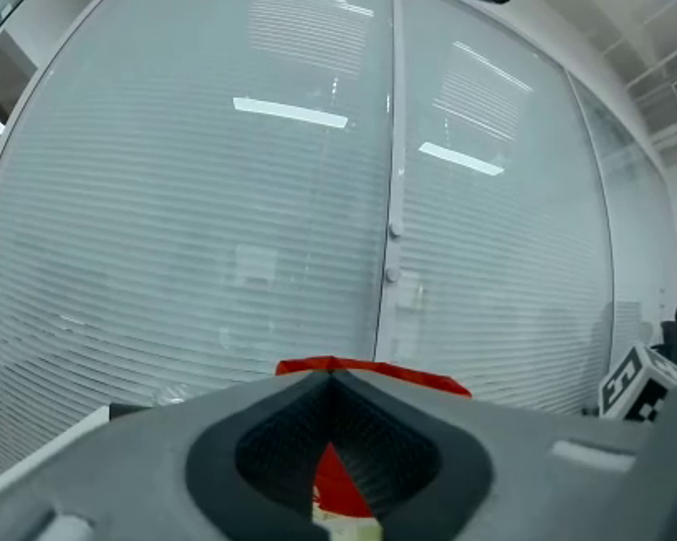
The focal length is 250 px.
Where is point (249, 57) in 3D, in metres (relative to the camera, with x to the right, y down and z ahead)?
(-0.225, -0.536, 0.481)

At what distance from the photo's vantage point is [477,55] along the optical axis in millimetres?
675

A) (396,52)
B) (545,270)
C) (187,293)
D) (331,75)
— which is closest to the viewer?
(187,293)

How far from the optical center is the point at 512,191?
2.072ft

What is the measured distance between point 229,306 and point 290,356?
15.0 cm

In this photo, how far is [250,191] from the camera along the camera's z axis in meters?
0.468

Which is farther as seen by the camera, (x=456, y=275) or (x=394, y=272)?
(x=456, y=275)

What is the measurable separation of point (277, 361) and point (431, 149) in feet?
1.999

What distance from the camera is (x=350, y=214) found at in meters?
0.515

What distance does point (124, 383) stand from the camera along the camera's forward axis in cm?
37.9

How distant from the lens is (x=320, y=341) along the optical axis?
48.2 centimetres

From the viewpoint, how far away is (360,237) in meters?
0.517

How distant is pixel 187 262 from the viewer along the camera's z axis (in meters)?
0.430

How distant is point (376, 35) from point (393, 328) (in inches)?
33.06

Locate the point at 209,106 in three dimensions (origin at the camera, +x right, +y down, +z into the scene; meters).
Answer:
(-0.290, -0.365, 0.453)

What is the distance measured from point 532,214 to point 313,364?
775 mm

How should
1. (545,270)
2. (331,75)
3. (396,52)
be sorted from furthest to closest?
(545,270), (396,52), (331,75)

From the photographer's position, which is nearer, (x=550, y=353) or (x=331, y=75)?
(x=331, y=75)

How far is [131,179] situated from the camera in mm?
406

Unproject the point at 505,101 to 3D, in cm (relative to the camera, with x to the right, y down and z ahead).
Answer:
(59.7, -58.8, 67.6)

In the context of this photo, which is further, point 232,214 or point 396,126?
point 396,126

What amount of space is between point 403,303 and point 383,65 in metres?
0.651

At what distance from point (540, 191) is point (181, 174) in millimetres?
1014
